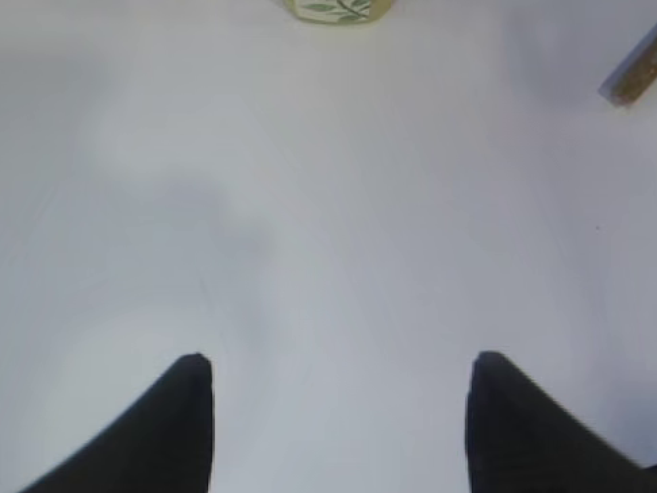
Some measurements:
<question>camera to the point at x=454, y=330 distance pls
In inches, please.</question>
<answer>13.6</answer>
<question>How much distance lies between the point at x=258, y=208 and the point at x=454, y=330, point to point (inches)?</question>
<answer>4.7</answer>
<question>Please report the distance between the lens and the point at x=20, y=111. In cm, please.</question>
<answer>35.9</answer>
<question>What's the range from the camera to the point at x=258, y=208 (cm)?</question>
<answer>35.2</answer>
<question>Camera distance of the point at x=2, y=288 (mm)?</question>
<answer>356</answer>
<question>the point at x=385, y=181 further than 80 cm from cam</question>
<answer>no</answer>
